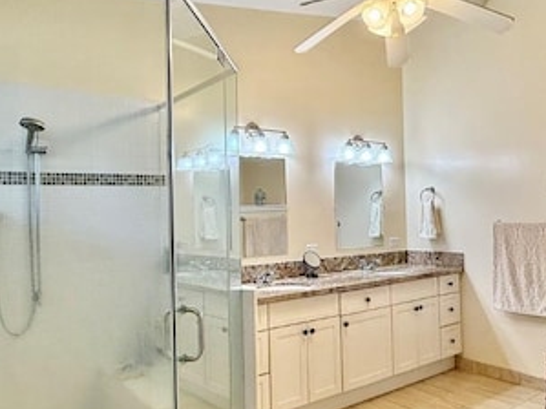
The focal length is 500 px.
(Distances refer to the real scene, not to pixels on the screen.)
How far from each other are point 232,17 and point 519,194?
7.73 ft

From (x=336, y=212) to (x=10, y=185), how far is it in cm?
233

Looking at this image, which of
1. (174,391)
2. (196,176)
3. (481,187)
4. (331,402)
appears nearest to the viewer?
(174,391)

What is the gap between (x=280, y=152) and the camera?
3.55 meters

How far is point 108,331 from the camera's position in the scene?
2503 millimetres

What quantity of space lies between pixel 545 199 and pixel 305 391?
6.79ft

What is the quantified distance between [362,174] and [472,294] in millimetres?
1251

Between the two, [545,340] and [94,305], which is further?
[545,340]

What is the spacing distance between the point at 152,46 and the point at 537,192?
2.72 m

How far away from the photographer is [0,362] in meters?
2.29

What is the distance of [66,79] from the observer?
8.41 feet

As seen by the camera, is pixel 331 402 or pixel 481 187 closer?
pixel 331 402

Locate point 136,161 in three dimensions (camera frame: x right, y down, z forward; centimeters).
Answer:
(-75, -23, 269)

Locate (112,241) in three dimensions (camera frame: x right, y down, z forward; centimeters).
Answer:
(-84, 19, 256)

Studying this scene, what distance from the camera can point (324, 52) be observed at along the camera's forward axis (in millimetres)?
3835

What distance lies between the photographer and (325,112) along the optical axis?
12.6ft

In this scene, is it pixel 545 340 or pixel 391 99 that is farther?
pixel 391 99

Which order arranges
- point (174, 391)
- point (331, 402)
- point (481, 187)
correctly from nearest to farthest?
point (174, 391), point (331, 402), point (481, 187)

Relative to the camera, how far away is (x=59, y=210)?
2454 millimetres

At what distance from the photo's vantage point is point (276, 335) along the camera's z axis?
2852mm

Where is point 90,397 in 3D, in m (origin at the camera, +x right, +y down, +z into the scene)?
(-0.90, 0.95, 2.43)

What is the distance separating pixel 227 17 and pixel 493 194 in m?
2.30

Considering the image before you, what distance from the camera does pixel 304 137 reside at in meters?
3.72
